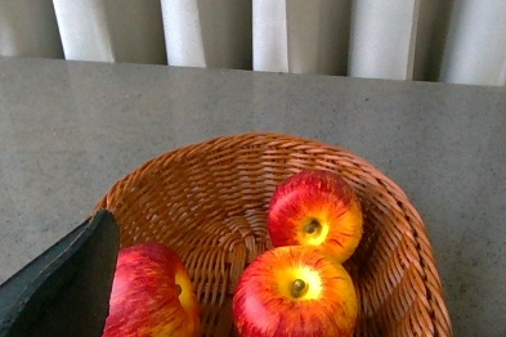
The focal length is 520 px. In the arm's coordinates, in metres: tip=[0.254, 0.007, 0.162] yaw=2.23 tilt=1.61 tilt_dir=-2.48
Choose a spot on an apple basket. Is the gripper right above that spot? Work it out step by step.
Apple basket: pixel (416, 292)
Where the gripper would land: below the image
Error right in the image ≈ 0.080 m
Error up in the image ≈ 0.141 m
Image right, in the arm's axes = (cos(yaw), sin(yaw)) = (cos(2.23), sin(2.23)) = (-0.612, 0.790)
Image up, in the arm's axes = (-sin(yaw), cos(yaw)) = (-0.790, -0.612)
Move = error right × image right + error up × image up = 0.080 × (-0.612, 0.790) + 0.141 × (-0.790, -0.612) = (-0.160, -0.023) m
Goal = tip + move = (0.254, 0.007) + (-0.160, -0.023) = (0.094, -0.016) m
Length of the move = √((-0.160)² + (-0.023)²) = 0.162 m
Lined up (within 0.02 m)? 0.162 ≥ 0.02, so no
